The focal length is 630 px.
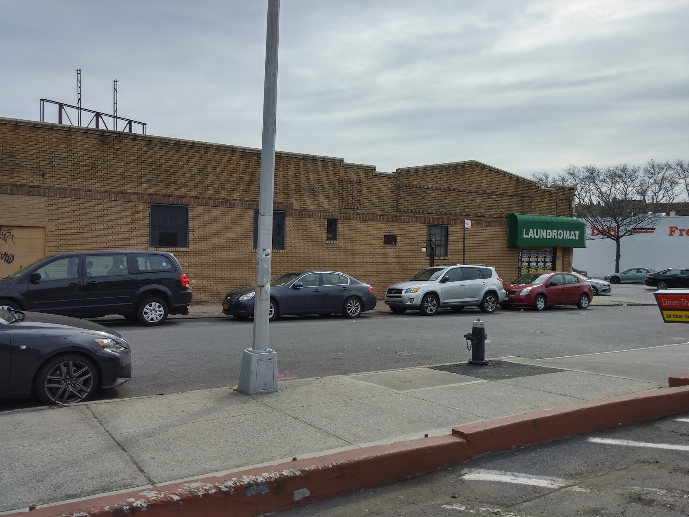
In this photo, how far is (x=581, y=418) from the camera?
659 centimetres

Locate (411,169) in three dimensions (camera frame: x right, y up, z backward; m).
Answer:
(2.67, 3.55, -25.16)

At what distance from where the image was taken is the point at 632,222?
54.2 m

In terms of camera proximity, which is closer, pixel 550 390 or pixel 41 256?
pixel 550 390

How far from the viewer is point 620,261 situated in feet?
192

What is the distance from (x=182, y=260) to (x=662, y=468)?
1694 cm

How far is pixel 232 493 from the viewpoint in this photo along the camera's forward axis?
14.5 feet

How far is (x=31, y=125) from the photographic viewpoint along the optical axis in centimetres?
1786

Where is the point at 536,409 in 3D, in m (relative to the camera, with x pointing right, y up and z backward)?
(2.10, -1.66, -6.92)

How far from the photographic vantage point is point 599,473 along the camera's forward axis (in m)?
5.40

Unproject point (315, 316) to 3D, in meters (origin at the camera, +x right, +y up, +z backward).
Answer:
(-0.88, -1.71, -18.75)

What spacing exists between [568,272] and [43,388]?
22.3m

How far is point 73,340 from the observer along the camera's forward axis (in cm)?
721

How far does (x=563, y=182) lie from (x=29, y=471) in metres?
63.9

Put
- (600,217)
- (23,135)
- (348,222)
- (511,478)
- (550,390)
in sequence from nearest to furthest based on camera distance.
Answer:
(511,478)
(550,390)
(23,135)
(348,222)
(600,217)

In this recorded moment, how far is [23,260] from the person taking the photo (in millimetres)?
18062

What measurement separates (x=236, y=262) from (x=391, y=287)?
5.35 m

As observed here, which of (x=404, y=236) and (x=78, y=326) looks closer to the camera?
(x=78, y=326)

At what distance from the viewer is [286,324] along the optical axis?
52.1ft

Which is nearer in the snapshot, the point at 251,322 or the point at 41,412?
the point at 41,412

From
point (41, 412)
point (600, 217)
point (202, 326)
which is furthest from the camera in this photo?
point (600, 217)

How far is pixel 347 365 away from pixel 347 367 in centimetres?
16

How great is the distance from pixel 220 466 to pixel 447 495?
178cm
